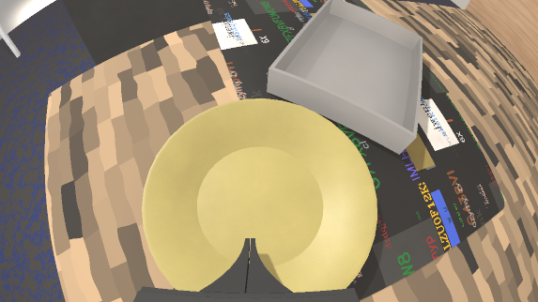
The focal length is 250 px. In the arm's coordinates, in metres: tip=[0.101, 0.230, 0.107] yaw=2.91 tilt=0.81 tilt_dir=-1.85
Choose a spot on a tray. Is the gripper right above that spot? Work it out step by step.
Tray: pixel (356, 71)
Spot straight below the gripper: (250, 243)
Error right in the image ~ 0.112 m
Error up in the image ~ 0.178 m
Image right, in the arm's axes = (cos(yaw), sin(yaw)) = (cos(2.91), sin(2.91)) = (-0.973, 0.230)
Image up, in the arm's axes = (-sin(yaw), cos(yaw)) = (-0.230, -0.973)
Move = error right * image right + error up * image up = 0.112 * (-0.973, 0.230) + 0.178 * (-0.230, -0.973) = (-0.150, -0.147) m
Goal = tip + move = (0.101, 0.230) + (-0.150, -0.147) = (-0.049, 0.083) m
Distance to move = sqrt((-0.150)**2 + (-0.147)**2) = 0.210 m
Lined up (within 0.02 m)? 0.210 >= 0.02, so no
